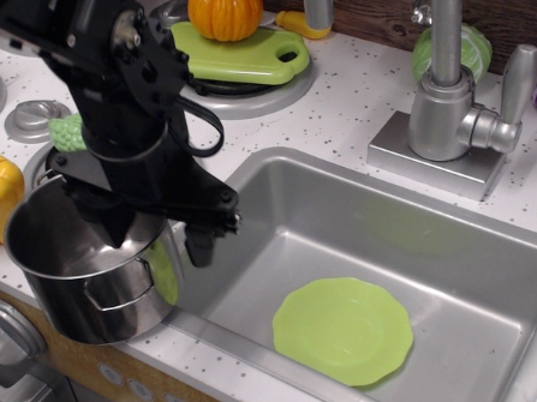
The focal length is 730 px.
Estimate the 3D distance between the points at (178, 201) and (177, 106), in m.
0.048
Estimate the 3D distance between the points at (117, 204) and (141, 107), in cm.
10.5
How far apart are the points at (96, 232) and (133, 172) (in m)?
0.082
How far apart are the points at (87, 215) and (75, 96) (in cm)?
10.4
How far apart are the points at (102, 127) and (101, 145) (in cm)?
1.0
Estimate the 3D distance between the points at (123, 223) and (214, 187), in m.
0.090
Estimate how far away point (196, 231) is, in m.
0.386
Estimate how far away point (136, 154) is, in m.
0.335
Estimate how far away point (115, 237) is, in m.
0.437
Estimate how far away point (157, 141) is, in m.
0.339
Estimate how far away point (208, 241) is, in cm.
39.5
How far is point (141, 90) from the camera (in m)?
0.301
